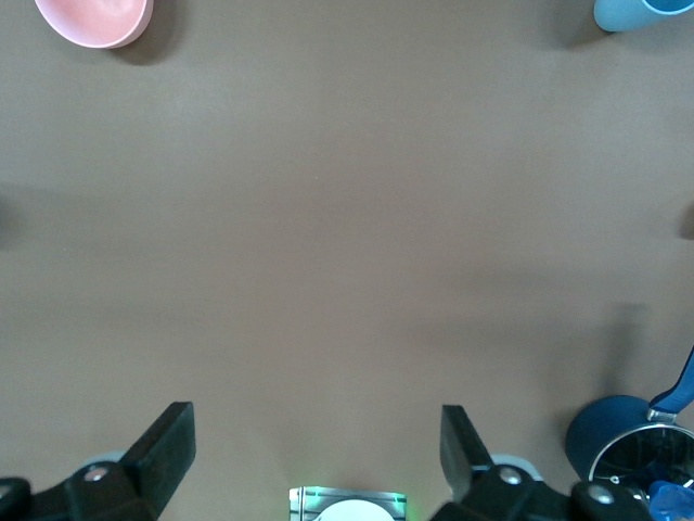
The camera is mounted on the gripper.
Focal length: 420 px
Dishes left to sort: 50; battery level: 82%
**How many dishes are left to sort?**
50 dishes

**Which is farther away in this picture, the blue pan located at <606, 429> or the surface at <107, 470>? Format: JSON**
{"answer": "blue pan located at <606, 429>"}

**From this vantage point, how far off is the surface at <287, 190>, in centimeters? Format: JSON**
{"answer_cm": 58.2}

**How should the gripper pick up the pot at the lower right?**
Grasp it by its handle

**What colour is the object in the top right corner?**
Light blue

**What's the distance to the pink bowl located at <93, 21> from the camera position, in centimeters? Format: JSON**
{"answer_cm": 51.8}

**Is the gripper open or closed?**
Open

